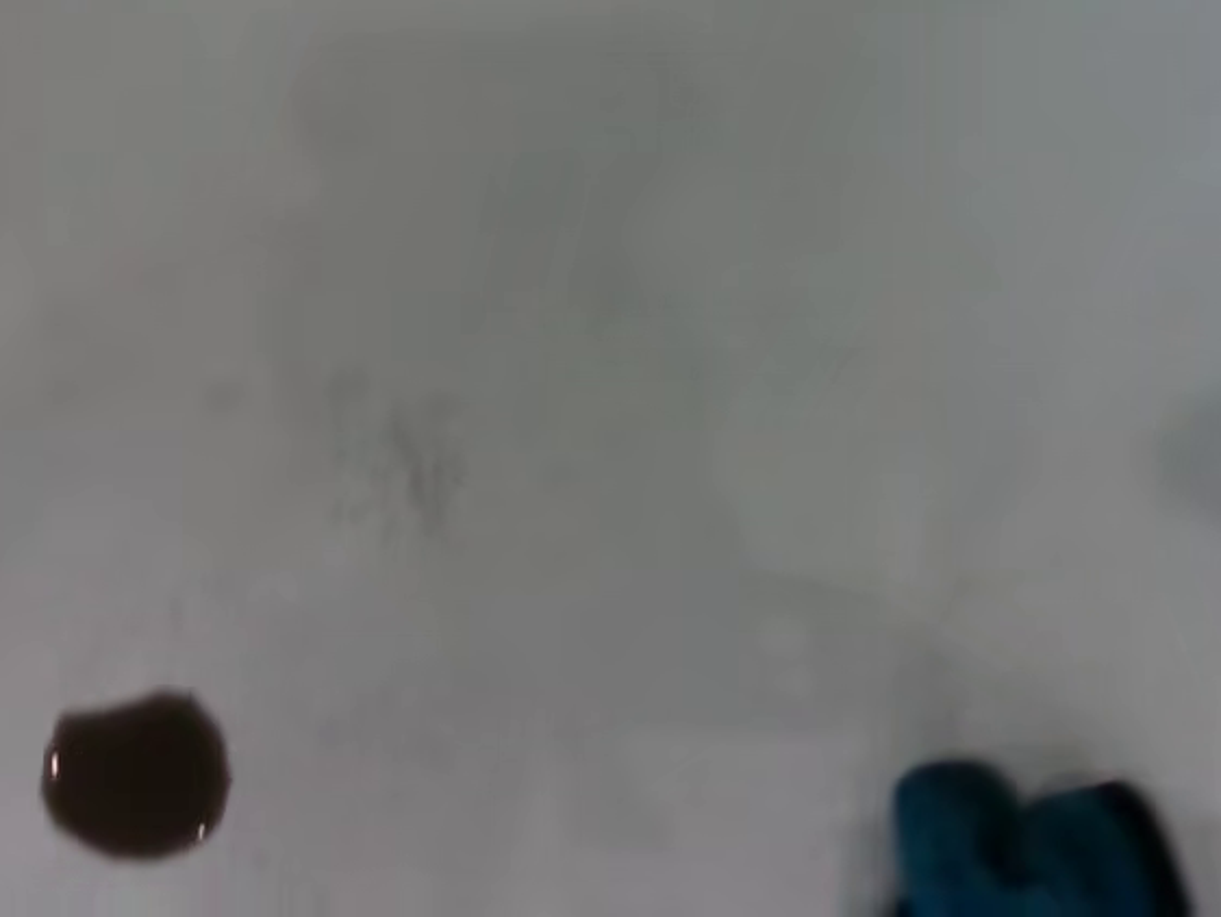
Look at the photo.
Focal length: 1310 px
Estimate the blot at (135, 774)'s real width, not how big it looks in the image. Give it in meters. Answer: Approximately 0.045 meters.
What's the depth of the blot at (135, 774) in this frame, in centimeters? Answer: Approximately 31.2 centimeters.
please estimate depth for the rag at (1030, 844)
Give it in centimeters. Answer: Approximately 26.7 centimeters.
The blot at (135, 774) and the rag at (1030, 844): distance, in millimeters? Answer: Approximately 201 millimeters.
